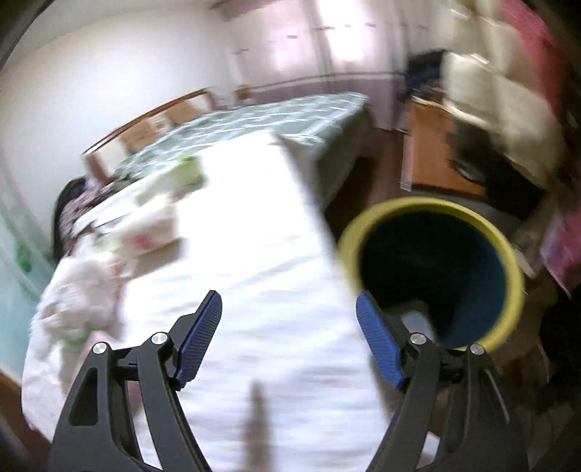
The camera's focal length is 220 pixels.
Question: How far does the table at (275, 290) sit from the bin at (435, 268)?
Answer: Roughly 28.3cm

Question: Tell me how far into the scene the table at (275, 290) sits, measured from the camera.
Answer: Roughly 18.0cm

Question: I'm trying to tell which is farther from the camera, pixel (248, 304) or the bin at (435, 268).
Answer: The bin at (435, 268)

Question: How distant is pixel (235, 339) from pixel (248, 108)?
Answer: Roughly 268.6cm

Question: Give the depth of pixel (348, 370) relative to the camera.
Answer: Roughly 12.0cm

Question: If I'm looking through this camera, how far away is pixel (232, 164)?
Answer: Roughly 39.7cm

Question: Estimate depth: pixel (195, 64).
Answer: Roughly 224.6cm

